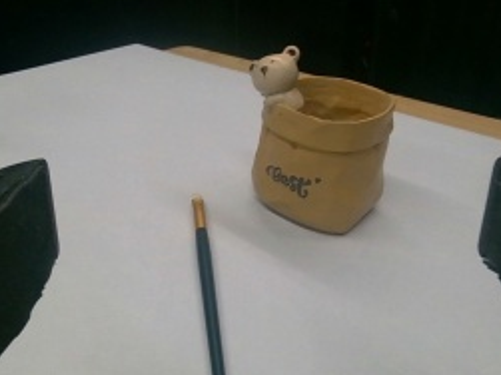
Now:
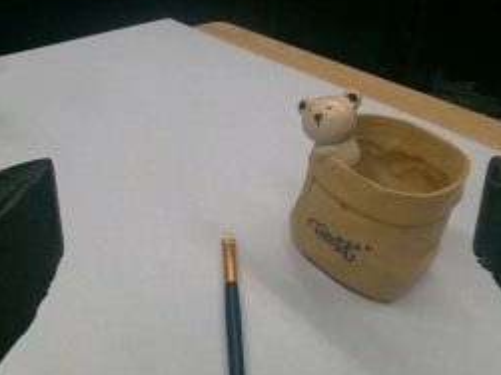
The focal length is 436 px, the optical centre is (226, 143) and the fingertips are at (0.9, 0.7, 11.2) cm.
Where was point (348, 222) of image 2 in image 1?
[298, 160]
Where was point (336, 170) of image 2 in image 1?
[283, 114]
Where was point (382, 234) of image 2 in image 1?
[327, 164]
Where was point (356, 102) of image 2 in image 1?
[295, 56]
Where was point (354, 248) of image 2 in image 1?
[306, 183]
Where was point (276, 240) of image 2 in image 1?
[242, 198]
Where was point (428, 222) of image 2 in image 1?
[365, 148]
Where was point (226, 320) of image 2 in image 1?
[198, 258]
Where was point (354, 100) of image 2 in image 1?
[293, 54]
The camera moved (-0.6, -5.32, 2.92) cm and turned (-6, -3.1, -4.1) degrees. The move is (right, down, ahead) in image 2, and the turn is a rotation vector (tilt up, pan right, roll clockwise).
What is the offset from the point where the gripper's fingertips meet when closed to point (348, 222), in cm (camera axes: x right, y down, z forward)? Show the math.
Match in image 1: (298, 160)
Lens distortion: small
With the camera's turn undone = (298, 160) rotated by (6, 3.1, 4.1) degrees = (323, 120)
Disparity in y = 120 - 222 = -102 px
Pixels from centre = 120 - 143 = -23 px
Depth = (focal length * move down - pixels from centre * move ahead) / disparity = (436 * (-5.32) - (-23) * 2.92) / (-102) = (-2319.52 - (-67.16)) / (-102) = -2252.36 / (-102) = 22.1 cm
Right of the camera = (x - centre x) * depth / focal length = (348 - 226) * 22.1 / 436 = 6.2 cm
Down from the camera = (y - centre y) * depth / focal length = (222 - 143) * 22.1 / 436 = 4.0 cm
Offset = (right, down, depth) - fingertips = (6.2, 4.0, 22.1) - (0.9, 0.7, 11.2) = (5.3, 3.3, 10.9) cm
If I closed now, would that point be between the fingertips? no
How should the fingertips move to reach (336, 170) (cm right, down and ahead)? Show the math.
Match in image 1: (283, 114)
Lens distortion: small
With the camera's turn undone = (283, 114) rotated by (6, 3.1, 4.1) degrees = (312, 72)
Disparity in y = 72 - 170 = -98 px
Pixels from centre = 72 - 143 = -71 px
Depth = (focal length * move down - pixels from centre * move ahead) / disparity = (436 * (-5.32) - (-71) * 2.92) / (-98) = (-2319.52 - (-207.32)) / (-98) = -2112.2 / (-98) = 21.6 cm
Right of the camera = (x - centre x) * depth / focal length = (336 - 226) * 21.6 / 436 = 5.4 cm
Down from the camera = (y - centre y) * depth / focal length = (170 - 143) * 21.6 / 436 = 1.3 cm
Offset = (right, down, depth) - fingertips = (5.4, 1.3, 21.6) - (0.9, 0.7, 11.2) = (4.5, 0.6, 10.4) cm
If I closed now, would that point be between the fingertips? no
